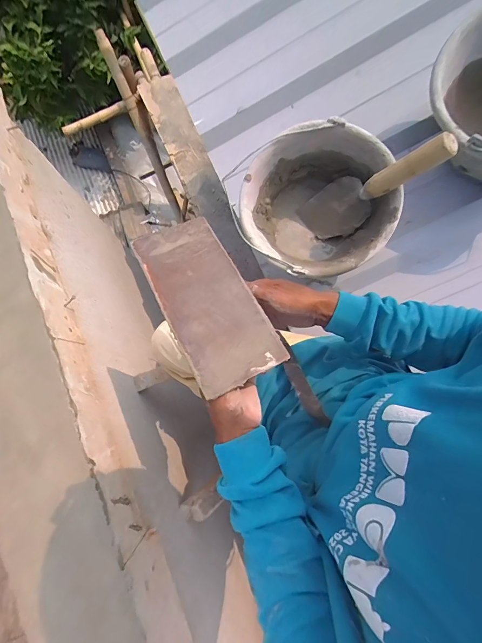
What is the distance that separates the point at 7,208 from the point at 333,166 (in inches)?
21.60

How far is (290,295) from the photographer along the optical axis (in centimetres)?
41.2

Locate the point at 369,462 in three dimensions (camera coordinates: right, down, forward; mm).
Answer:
(121, 132, 310)

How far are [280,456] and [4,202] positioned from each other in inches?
22.42

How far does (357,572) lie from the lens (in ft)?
0.817

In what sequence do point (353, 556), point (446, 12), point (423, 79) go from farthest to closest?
point (423, 79) > point (446, 12) > point (353, 556)

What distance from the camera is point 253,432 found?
374 millimetres

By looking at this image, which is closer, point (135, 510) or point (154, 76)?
point (135, 510)

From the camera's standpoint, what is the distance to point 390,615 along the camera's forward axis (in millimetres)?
208

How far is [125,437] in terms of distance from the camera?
2.107ft

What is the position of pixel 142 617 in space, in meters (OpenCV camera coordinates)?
(-0.130, 0.392, 0.438)

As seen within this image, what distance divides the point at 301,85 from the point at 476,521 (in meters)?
1.213

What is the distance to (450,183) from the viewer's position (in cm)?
59.7

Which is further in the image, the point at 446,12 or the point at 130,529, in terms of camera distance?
the point at 446,12

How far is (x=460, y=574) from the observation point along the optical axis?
0.178 m

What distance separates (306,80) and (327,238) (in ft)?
2.311

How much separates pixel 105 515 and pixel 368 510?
1.178 feet

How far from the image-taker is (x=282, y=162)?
56.6cm

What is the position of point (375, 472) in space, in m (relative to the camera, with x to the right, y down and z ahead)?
(0.120, 0.134, 0.294)

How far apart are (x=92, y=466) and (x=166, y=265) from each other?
305 mm

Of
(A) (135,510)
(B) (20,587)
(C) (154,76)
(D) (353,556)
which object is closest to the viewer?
(D) (353,556)

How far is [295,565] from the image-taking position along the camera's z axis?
0.328 meters

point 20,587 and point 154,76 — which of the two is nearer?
point 20,587
